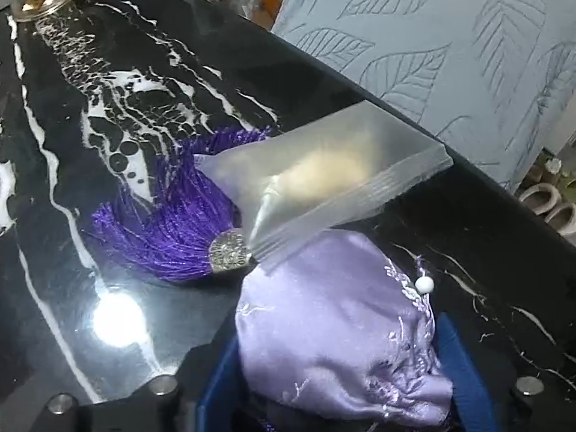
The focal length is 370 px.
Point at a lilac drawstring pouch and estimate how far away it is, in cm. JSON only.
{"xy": [335, 329], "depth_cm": 9.5}
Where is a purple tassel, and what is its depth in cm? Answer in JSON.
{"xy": [188, 237], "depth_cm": 14.1}
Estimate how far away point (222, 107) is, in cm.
18.9
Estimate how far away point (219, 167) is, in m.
0.135
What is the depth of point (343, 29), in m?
0.427
